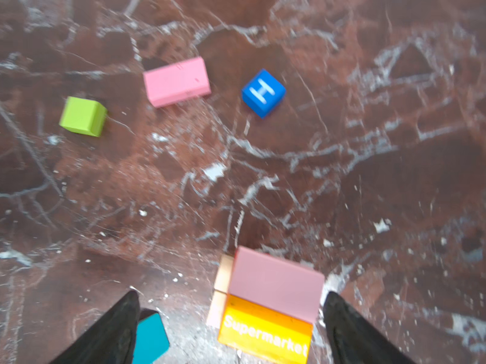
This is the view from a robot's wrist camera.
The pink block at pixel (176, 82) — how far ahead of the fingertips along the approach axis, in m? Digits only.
0.16
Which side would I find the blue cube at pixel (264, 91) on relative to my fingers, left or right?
right
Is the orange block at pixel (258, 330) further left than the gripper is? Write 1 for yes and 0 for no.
0
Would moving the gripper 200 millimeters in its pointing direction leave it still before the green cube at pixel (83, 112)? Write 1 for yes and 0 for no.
0
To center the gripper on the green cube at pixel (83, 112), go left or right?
left
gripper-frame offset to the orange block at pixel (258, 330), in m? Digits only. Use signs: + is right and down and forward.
[0.02, 0.05, 0.02]
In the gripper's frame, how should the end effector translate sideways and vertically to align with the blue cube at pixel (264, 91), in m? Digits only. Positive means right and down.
[0.04, -0.07]
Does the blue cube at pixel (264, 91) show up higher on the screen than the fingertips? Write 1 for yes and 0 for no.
1
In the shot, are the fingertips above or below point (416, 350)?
above
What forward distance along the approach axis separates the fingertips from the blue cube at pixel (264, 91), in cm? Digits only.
15
